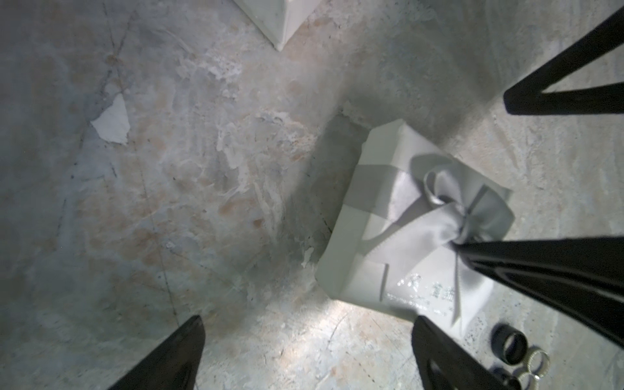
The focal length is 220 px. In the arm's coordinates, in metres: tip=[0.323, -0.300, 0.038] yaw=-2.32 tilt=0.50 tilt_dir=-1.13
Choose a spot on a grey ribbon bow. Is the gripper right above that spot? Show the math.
Grey ribbon bow: at (443, 215)
Spot straight below the gripper: (298, 295)
Gap right in the picture ~ 0.062 m
Gap up in the picture ~ 0.043 m
Picture right, in the arm's axes = (cos(yaw), sin(yaw)) = (cos(-2.32), sin(-2.32)) = (-0.681, -0.732)
Picture up, in the arm's axes = (-sin(yaw), cos(yaw)) = (0.732, -0.681)
Move = gap right * picture right + gap up * picture up = 0.062 * (-0.681, -0.732) + 0.043 * (0.732, -0.681) = (-0.011, -0.075) m
Goal = tip + move = (0.323, -0.300) + (-0.011, -0.075) = (0.312, -0.375) m
Length of the move = sqrt((-0.011)**2 + (-0.075)**2) = 0.076 m
Lined up (within 0.02 m)? 0.076 >= 0.02, so no
